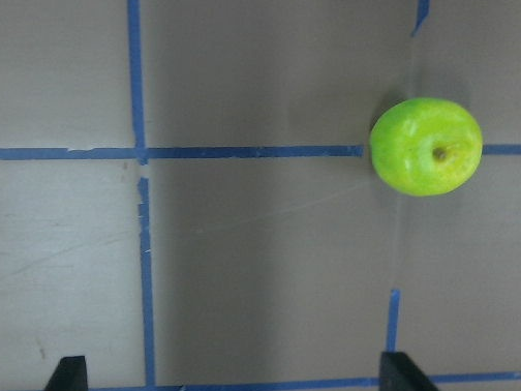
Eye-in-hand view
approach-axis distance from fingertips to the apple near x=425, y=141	8.6 in.
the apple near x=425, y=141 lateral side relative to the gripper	Right.
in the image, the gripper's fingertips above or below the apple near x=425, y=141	Below.
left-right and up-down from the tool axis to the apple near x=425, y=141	Right: 6.5 in; up: 2.9 in.
